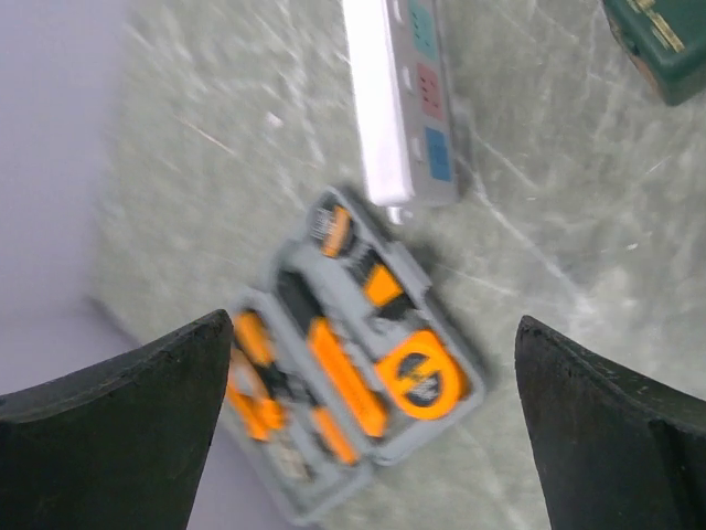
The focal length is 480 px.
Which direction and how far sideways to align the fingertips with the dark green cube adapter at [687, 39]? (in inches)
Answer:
My estimate is 5.0 inches to the right.
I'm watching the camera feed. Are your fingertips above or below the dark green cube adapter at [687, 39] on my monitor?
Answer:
In the picture, the fingertips are below the dark green cube adapter at [687, 39].
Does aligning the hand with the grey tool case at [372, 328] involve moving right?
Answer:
No
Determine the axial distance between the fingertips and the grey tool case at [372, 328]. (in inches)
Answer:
About 4.7 inches.
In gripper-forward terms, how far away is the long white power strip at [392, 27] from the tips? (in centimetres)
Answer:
20.3 centimetres from the fingertips.
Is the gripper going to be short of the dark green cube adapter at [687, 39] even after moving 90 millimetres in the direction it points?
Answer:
Yes
